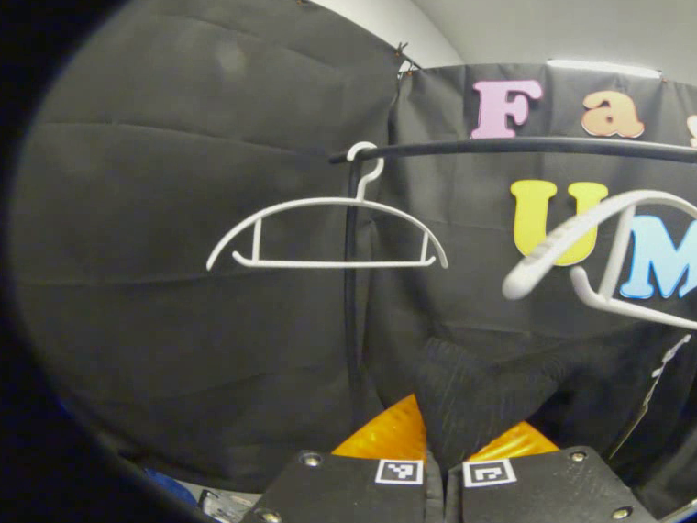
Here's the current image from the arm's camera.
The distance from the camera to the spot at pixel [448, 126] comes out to 127 cm.
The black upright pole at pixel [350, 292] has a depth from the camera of 47 cm.
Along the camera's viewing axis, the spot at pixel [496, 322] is 103 cm out.
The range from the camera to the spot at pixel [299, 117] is 105 cm.
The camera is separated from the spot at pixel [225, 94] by 82 cm.
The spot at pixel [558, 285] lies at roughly 88 cm from the camera.
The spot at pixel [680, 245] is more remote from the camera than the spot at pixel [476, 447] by 47 cm.
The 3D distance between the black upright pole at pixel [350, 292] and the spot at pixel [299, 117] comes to 94 cm.
